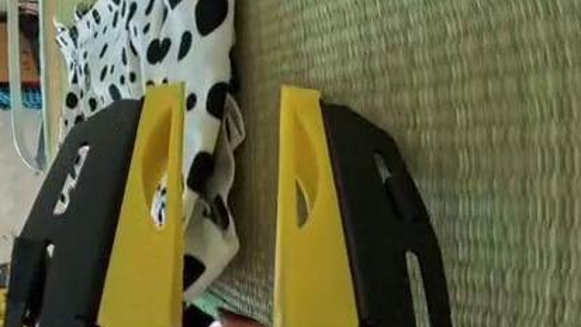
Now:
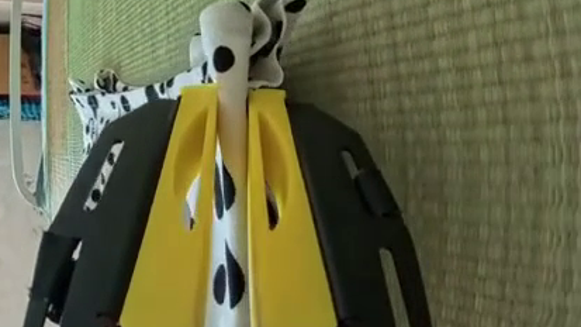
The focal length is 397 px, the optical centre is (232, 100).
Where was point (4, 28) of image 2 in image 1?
[3, 17]
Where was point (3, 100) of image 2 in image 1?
[5, 89]
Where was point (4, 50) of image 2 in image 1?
[4, 37]
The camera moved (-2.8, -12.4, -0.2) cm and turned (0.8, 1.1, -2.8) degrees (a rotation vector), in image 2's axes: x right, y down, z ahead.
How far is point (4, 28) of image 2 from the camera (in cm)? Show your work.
Match in image 1: (3, 17)
Lens distortion: too large to triangulate
Depth by eye ≈ 250.3 cm
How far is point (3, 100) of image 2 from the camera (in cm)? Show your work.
Match in image 1: (5, 89)
Lens distortion: too large to triangulate
Depth by eye ≈ 247.1 cm
